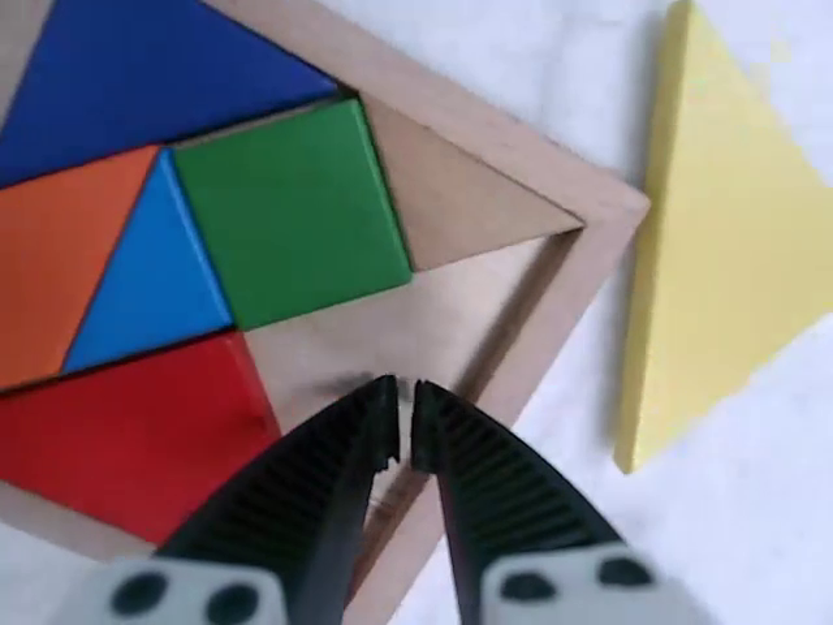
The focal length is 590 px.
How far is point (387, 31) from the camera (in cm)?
11.6
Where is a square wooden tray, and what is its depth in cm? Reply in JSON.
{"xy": [586, 248], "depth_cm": 11.6}
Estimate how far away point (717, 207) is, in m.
0.118
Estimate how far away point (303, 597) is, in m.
0.078
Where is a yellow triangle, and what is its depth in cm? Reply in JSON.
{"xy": [729, 248], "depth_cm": 12.0}
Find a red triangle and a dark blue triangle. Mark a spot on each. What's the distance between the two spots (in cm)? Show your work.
Red triangle: at (124, 436), depth ≈ 12.3 cm
Dark blue triangle: at (143, 72), depth ≈ 10.6 cm
Offset across the image ≈ 7.0 cm
Depth offset = 12.3 - 10.6 = 1.7 cm
Straight-line distance = sqrt(offset across the image^2 + depth offset^2) = sqrt(7.0^2 + 1.7^2) = 7.2 cm
